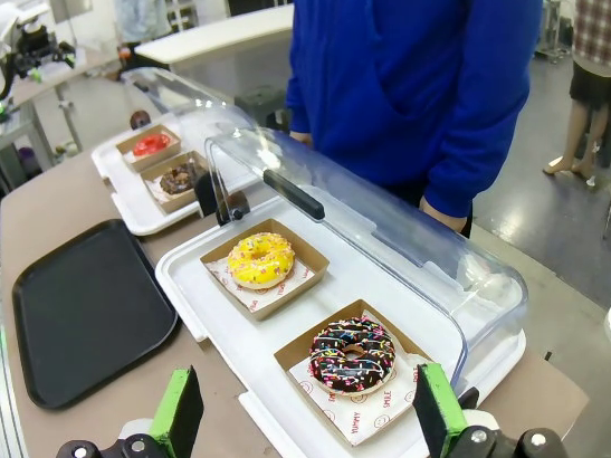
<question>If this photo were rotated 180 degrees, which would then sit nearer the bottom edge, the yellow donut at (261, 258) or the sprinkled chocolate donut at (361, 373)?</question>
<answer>the yellow donut</answer>
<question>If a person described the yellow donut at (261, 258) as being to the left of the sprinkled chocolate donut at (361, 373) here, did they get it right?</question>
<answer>yes</answer>
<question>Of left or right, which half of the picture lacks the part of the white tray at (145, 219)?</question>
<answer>right</answer>
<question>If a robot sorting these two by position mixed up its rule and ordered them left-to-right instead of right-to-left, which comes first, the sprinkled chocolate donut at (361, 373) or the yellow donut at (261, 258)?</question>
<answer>the yellow donut</answer>
